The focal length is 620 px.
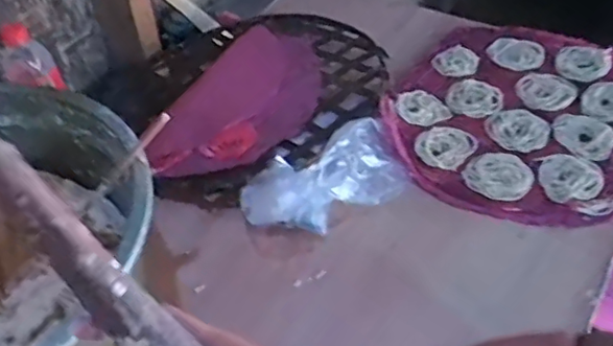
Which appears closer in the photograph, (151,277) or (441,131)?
(151,277)

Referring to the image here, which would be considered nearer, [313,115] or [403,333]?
[403,333]

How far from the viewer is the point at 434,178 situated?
75.7 centimetres

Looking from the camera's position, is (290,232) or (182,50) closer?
(290,232)

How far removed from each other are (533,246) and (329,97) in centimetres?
34.1

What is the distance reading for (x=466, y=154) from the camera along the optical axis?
2.536 ft

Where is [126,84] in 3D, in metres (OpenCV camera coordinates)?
(-0.298, -0.147, 1.040)

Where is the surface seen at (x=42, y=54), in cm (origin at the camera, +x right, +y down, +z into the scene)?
(-35.9, -16.0, 85.5)

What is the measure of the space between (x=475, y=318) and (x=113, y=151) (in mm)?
418

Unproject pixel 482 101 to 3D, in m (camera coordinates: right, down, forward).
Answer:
(0.240, -0.096, 0.836)

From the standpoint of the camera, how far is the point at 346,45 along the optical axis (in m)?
0.95

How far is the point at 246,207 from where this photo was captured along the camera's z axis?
2.322 ft

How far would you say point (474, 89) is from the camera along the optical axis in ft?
2.80

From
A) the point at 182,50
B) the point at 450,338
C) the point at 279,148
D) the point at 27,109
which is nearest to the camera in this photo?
the point at 450,338

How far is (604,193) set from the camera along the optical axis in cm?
71.4

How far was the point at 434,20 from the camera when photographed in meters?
1.02

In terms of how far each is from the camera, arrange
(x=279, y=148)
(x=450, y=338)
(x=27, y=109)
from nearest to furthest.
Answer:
(x=450, y=338), (x=27, y=109), (x=279, y=148)

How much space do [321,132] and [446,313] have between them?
0.29 meters

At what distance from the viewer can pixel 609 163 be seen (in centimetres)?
74.6

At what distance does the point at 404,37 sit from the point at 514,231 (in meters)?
0.50

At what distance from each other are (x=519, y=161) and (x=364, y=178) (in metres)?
0.20

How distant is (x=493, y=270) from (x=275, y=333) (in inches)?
9.72

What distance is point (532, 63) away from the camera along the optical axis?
2.879 ft
